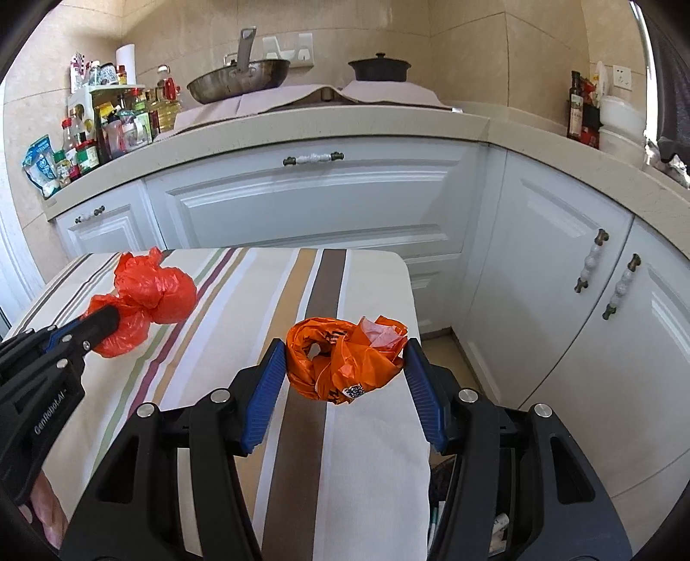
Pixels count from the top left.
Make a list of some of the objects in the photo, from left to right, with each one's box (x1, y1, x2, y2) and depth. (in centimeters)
1. cooking oil bottle: [151, 65, 182, 132], 56.4 cm
2. metal frying pan: [187, 27, 290, 104], 48.8 cm
3. black cooking pot: [348, 53, 411, 82], 58.4 cm

